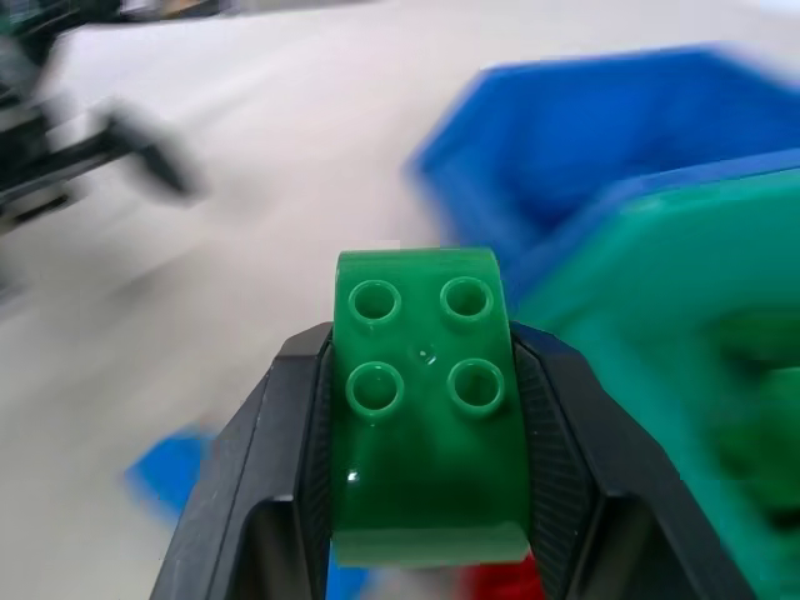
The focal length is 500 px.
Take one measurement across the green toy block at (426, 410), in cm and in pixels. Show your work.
Real span ≈ 5.6 cm
Endpoints: (421, 249), (432, 565)
Apparent span = sqrt((432 - 421)^2 + (565 - 249)^2) = 316 px
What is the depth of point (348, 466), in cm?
7.6
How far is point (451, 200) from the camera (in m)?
0.253
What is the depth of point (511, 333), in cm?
8.8
